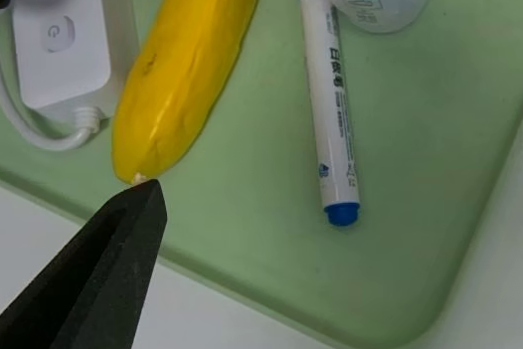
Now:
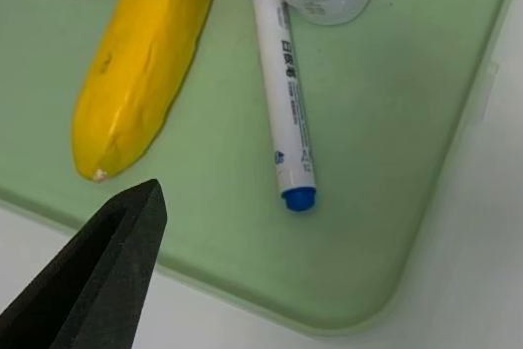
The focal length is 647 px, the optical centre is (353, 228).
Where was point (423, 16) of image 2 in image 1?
[478, 28]
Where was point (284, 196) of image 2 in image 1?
[327, 210]
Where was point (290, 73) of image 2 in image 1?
[338, 82]
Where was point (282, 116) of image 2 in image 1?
[328, 128]
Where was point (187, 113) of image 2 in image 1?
[228, 118]
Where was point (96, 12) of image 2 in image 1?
[138, 7]
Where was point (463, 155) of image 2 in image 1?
[514, 177]
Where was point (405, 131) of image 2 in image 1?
[454, 149]
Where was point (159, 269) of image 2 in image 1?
[195, 277]
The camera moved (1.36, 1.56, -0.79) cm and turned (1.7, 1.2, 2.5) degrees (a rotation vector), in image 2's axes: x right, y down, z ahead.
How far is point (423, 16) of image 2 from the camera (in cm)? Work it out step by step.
Same point in image 1: (478, 28)
Lens distortion: small
With the camera's turn undone = (478, 28) rotated by (-1.7, -1.2, -2.5) degrees = (455, 45)
Parallax in x = 455 - 423 = 32 px
Pixels from centre = 455 - 353 = 102 px
Depth = (focal length · move right - pixels from centre · move ahead) / parallax = (647 · 1.36 - 102 · (-0.79)) / 32 = (879.92 - (-80.58)) / 32 = 960.5 / 32 = 30.0 cm
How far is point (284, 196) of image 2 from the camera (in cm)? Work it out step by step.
Same point in image 1: (327, 210)
Lens distortion: small
With the camera's turn undone = (327, 210) rotated by (-1.7, -1.2, -2.5) degrees = (313, 231)
Parallax in y = 231 - 196 = 35 px
Pixels from centre = 231 - 228 = 3 px
Depth = (focal length · move down - pixels from centre · move ahead) / parallax = (647 · 1.56 - 3 · (-0.79)) / 35 = (1009.32 - (-2.37)) / 35 = 1011.69 / 35 = 28.9 cm
